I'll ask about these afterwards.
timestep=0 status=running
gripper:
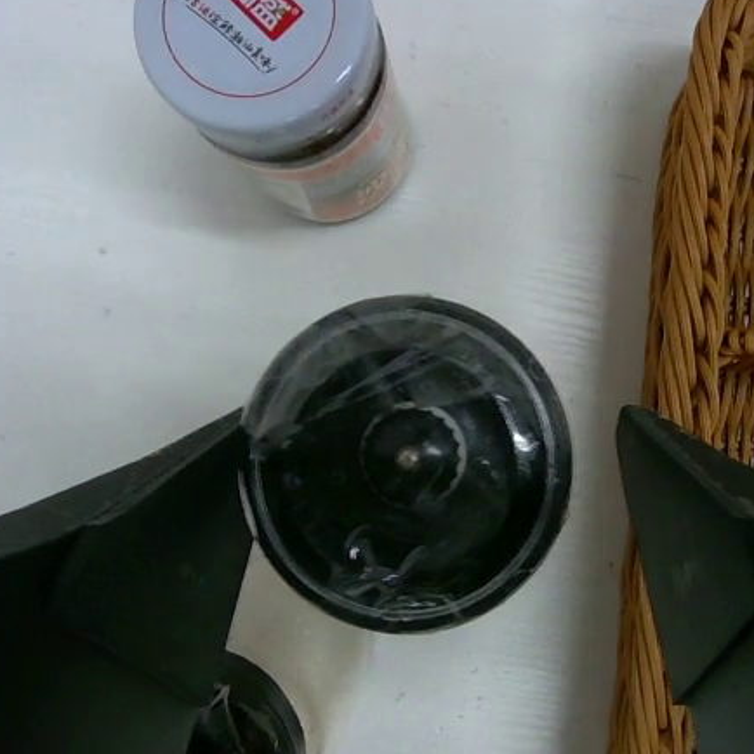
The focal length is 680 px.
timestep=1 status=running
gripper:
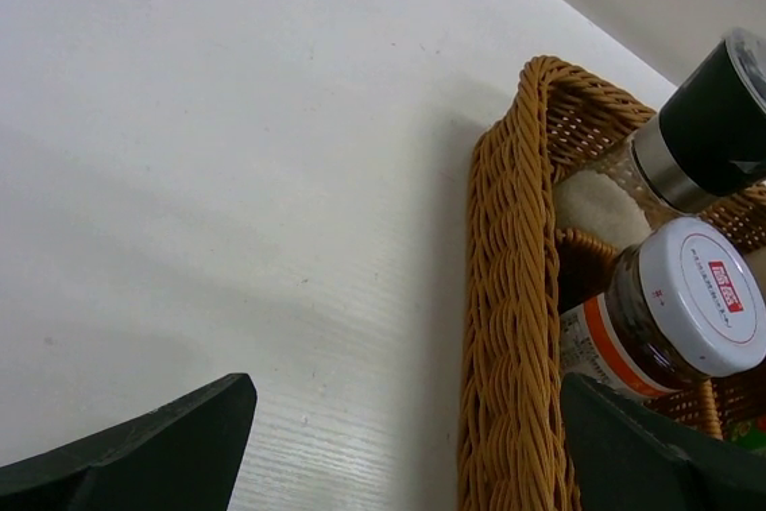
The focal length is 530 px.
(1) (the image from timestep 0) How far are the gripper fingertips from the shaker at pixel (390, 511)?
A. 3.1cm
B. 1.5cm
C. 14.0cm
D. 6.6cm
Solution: A. 3.1cm
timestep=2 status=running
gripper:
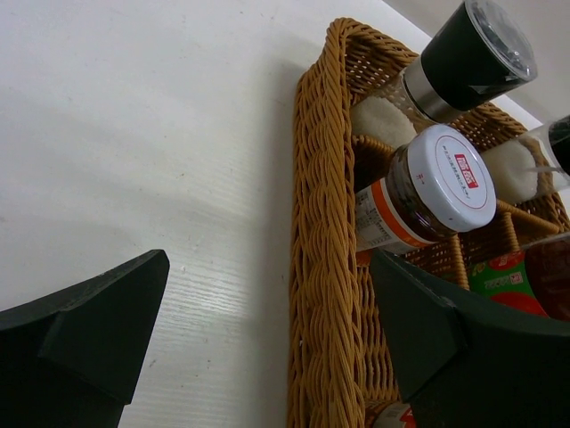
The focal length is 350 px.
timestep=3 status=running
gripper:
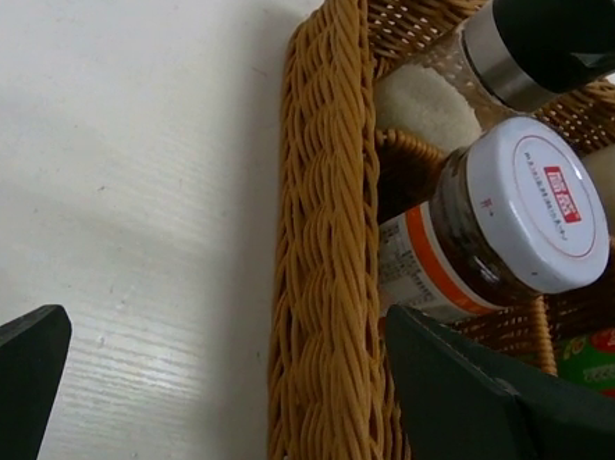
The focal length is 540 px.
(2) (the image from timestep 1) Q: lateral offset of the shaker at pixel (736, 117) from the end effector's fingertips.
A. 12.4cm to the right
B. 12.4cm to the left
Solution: A. 12.4cm to the right
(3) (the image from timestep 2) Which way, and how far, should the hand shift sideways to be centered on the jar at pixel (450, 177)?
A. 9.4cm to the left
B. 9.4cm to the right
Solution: B. 9.4cm to the right
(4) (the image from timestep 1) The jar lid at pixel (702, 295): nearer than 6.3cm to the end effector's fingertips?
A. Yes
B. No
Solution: B. No
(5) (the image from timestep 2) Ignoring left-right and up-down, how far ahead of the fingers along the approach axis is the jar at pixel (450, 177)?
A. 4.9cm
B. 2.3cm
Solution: A. 4.9cm
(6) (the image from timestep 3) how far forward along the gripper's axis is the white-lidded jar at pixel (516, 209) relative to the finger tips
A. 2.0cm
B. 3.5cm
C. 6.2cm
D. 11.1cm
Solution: B. 3.5cm
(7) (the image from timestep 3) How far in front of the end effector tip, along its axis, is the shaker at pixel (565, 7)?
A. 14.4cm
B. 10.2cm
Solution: B. 10.2cm
